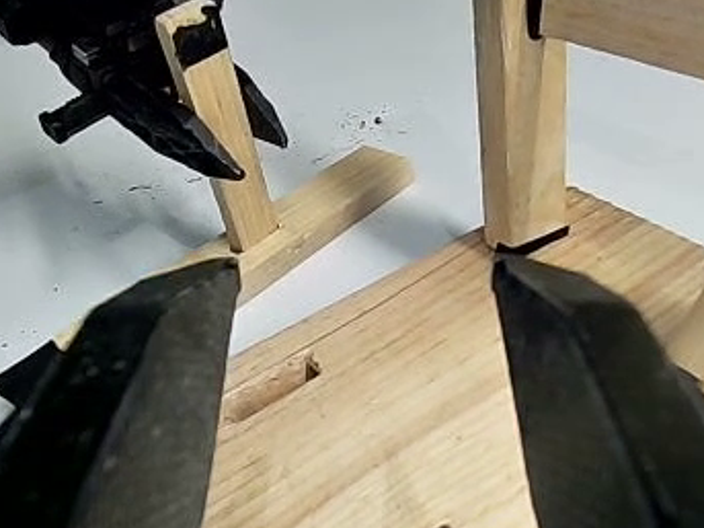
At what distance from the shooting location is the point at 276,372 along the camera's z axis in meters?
0.24

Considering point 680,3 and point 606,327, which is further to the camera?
point 680,3

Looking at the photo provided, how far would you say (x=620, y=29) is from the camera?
19.4 cm

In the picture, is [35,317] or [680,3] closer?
[680,3]

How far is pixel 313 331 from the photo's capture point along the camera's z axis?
0.827 ft

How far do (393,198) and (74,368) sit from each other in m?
0.29

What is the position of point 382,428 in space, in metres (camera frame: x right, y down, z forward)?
(0.011, 0.055, 0.212)

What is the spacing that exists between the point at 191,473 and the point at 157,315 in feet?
0.07

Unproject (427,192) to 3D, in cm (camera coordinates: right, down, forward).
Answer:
(4.4, -4.1, 35.4)

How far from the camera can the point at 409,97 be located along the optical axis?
1.476ft

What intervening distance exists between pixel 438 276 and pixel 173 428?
0.20 metres

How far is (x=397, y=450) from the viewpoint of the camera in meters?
0.20

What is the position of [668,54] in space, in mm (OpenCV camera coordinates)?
(97, -64, 184)

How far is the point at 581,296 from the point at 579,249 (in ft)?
0.66

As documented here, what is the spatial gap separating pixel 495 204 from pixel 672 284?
77 mm

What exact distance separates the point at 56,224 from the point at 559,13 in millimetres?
315

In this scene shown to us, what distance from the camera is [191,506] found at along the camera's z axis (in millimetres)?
82

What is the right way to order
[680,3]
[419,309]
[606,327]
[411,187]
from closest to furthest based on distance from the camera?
[606,327] → [680,3] → [419,309] → [411,187]

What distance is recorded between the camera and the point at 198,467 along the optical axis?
0.08 meters

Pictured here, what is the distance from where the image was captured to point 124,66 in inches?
11.01

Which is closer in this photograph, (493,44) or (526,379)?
(526,379)

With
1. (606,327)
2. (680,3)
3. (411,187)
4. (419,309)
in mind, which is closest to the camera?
(606,327)

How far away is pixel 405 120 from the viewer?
1.393 feet
